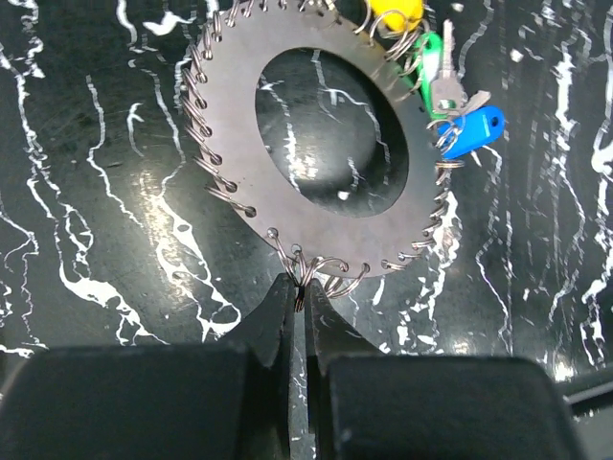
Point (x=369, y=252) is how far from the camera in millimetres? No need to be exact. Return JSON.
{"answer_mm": 162}
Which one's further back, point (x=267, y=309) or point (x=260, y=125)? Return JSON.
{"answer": "point (x=260, y=125)"}
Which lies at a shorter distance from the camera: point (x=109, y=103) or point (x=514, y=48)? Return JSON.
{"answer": "point (x=109, y=103)"}
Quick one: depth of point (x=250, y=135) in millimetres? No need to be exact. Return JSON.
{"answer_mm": 144}
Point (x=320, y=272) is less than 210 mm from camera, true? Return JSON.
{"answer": true}
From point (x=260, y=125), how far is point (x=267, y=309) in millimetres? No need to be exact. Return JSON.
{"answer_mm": 134}
